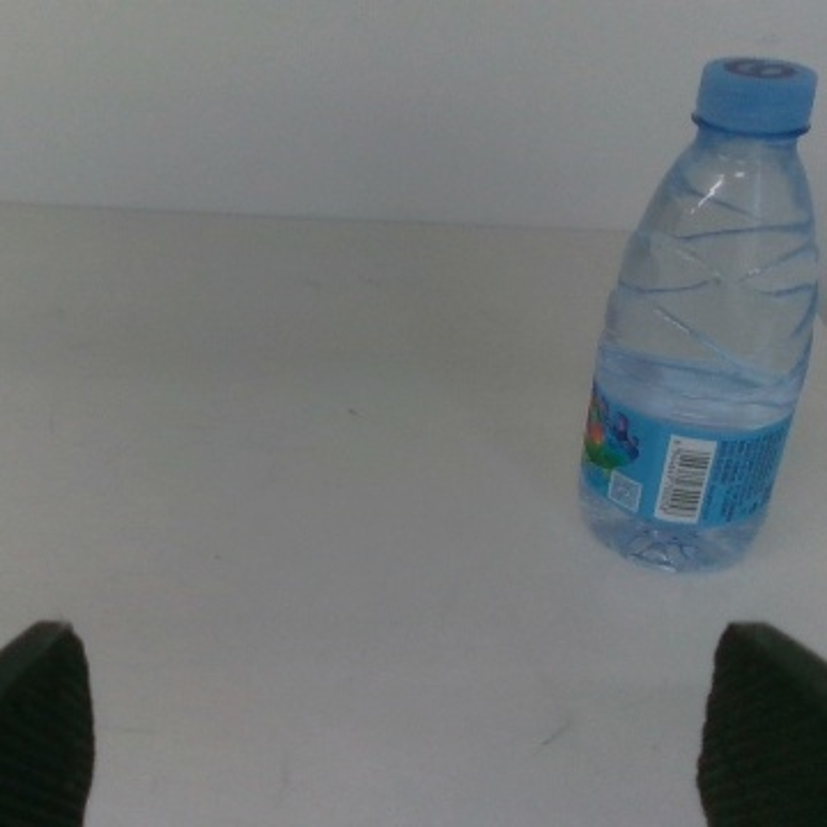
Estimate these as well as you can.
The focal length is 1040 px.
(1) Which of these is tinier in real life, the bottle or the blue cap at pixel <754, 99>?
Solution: the blue cap
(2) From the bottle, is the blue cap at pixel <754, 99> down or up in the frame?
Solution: up
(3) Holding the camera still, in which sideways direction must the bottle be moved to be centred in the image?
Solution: left
